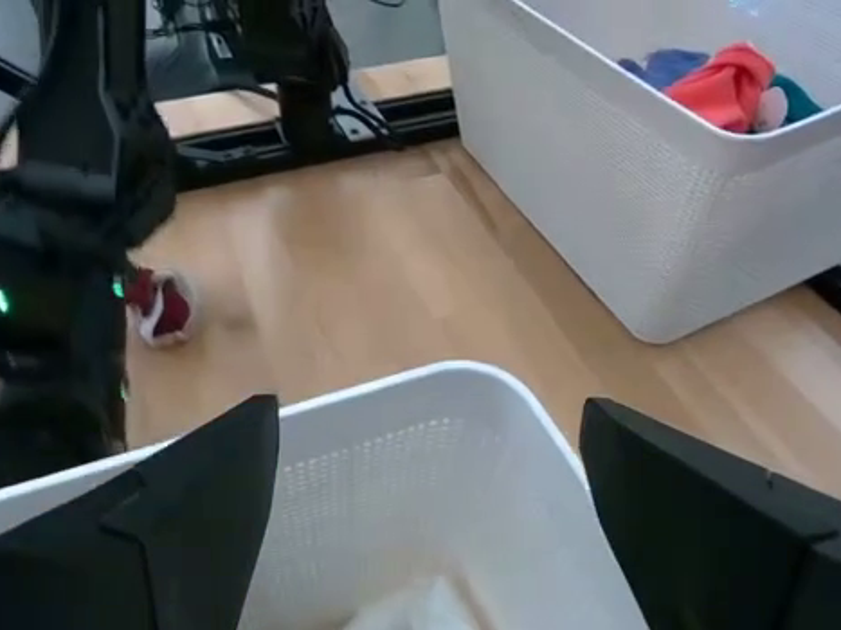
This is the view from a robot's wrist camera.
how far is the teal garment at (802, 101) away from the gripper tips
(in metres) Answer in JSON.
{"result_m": 0.435}
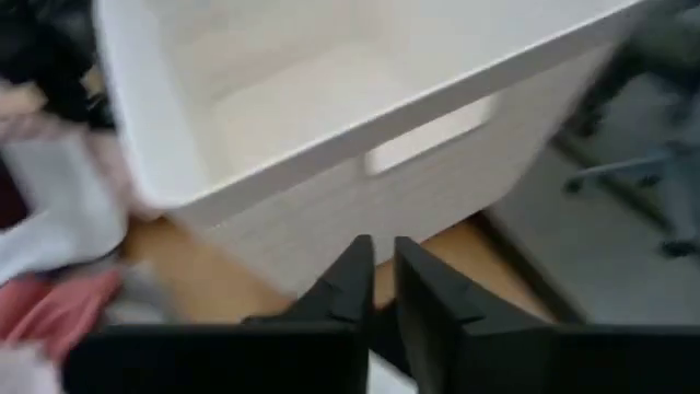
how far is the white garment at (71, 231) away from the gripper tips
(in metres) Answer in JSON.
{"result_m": 0.339}
